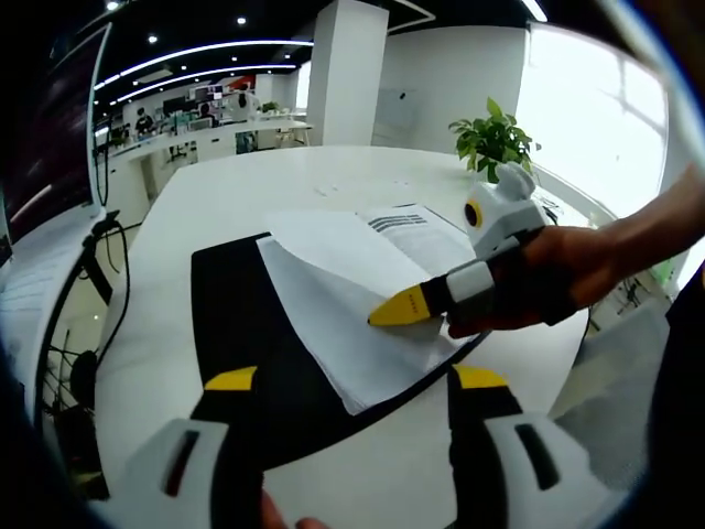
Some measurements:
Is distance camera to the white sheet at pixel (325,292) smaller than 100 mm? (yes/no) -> No.
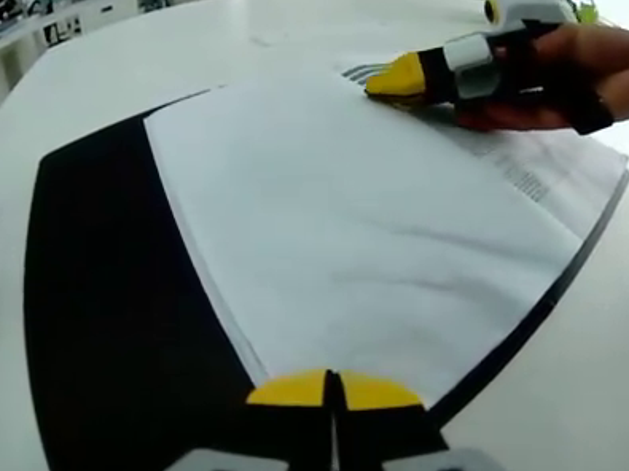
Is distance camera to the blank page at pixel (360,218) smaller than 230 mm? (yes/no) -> Yes.
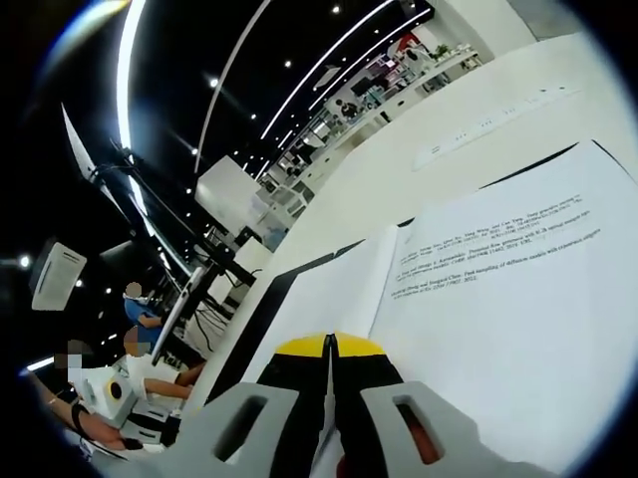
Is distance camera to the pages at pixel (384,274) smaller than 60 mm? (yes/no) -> No.
